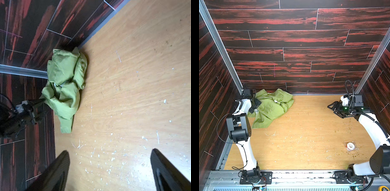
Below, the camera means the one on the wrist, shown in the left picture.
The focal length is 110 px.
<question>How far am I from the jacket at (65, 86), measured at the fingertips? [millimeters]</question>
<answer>Distance is 413 millimeters.</answer>
